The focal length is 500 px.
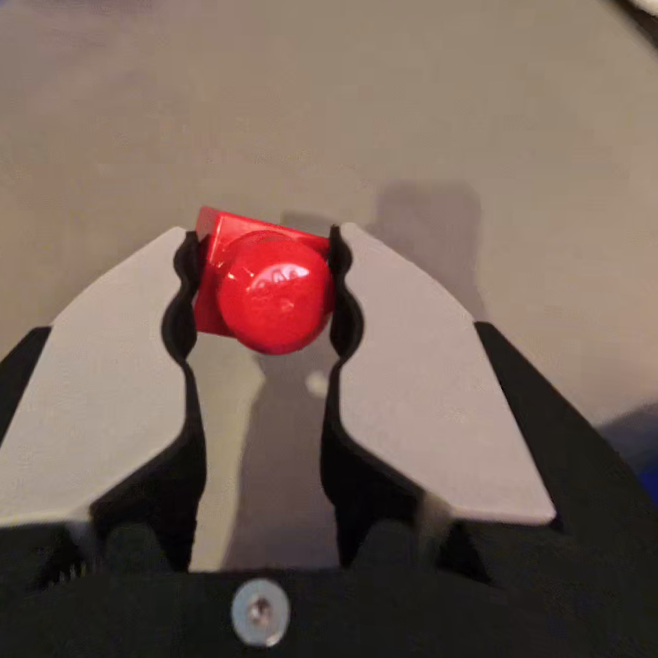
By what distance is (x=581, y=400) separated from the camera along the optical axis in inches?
10.01

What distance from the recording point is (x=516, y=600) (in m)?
0.062

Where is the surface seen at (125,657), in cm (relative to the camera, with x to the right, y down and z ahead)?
(-2.0, 3.0, 5.0)

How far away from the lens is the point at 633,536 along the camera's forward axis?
70mm

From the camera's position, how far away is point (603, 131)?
0.836 ft

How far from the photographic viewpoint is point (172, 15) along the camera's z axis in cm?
27.1

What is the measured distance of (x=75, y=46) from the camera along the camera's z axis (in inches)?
10.78

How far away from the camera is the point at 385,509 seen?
7.5 centimetres

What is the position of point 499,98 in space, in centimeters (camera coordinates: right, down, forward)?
(8.5, -12.2, 25.8)

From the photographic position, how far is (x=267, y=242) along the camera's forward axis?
11.2 centimetres

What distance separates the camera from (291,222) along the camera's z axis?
0.264 metres

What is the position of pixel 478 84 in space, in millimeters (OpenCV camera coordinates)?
(76, -130, 259)
